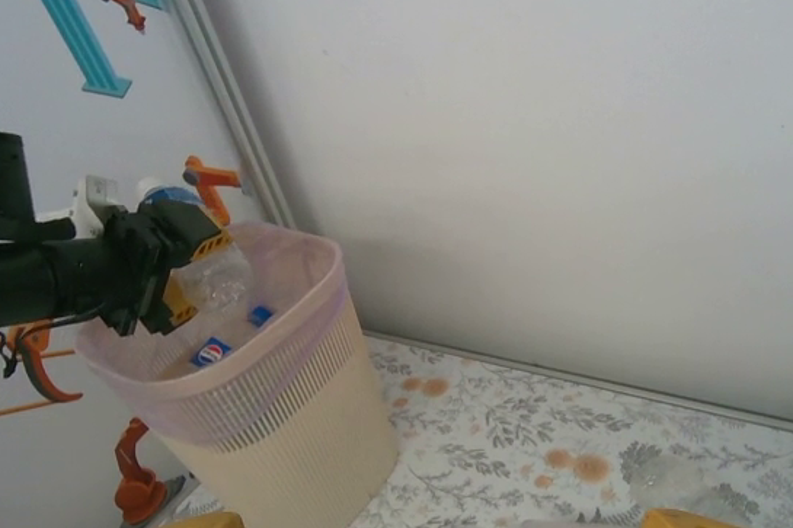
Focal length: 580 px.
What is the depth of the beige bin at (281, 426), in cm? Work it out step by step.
Physical size ≈ 23.6 cm
Edge pixels: (180, 459), (349, 301)
Size in the image = sqrt((349 - 180)^2 + (459 - 301)^2) = 231 px
Distance from the camera = focal length * physical size / size in the image = 580 * 23.6 / 231 = 59.3 cm
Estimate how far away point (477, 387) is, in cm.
82.4
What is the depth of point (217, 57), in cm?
76.8
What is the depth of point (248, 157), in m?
0.845
